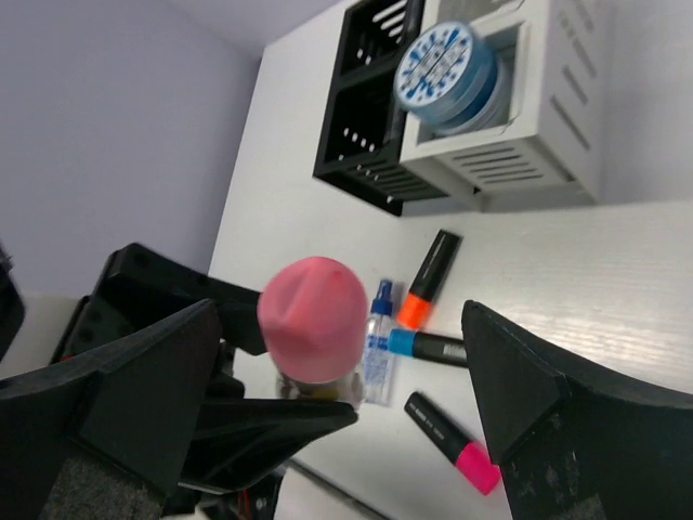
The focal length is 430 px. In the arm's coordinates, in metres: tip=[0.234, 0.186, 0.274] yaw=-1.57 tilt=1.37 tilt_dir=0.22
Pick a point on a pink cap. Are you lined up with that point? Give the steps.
Pink cap: pixel (314, 314)
Going straight down, the gripper lands at: (597, 377)
Gap right in the image ≈ -0.015 m
Gap up in the image ≈ 0.002 m
Image right, in the arm's axes = (cos(yaw), sin(yaw)) = (cos(-1.57), sin(-1.57)) = (0.001, -1.000)
Image up, in the arm's axes = (-sin(yaw), cos(yaw)) = (1.000, 0.001)
Move = gap right * image right + gap up * image up = -0.015 * (0.001, -1.000) + 0.002 * (1.000, 0.001) = (0.002, 0.015) m
Goal = tip + move = (0.234, 0.186) + (0.002, 0.015) = (0.236, 0.201) m
Length of the move = sqrt(0.002^2 + 0.015^2) = 0.015 m
Lined up (within 0.02 m)? 0.015 < 0.02, so yes
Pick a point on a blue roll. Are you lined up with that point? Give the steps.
Blue roll: pixel (445, 66)
Going straight down, the gripper lands at: (597, 377)
Gap right in the image ≈ 0.003 m
Gap up in the image ≈ 0.176 m
Image right, in the arm's axes = (cos(yaw), sin(yaw)) = (cos(-1.57), sin(-1.57)) = (0.001, -1.000)
Image up, in the arm's axes = (-sin(yaw), cos(yaw)) = (1.000, 0.001)
Move = gap right * image right + gap up * image up = 0.003 * (0.001, -1.000) + 0.176 * (1.000, 0.001) = (0.176, -0.003) m
Goal = tip + move = (0.234, 0.186) + (0.176, -0.003) = (0.410, 0.183) m
Length of the move = sqrt(0.176^2 + (-0.003)^2) = 0.176 m
Lined up (within 0.02 m)? 0.176 >= 0.02, so no
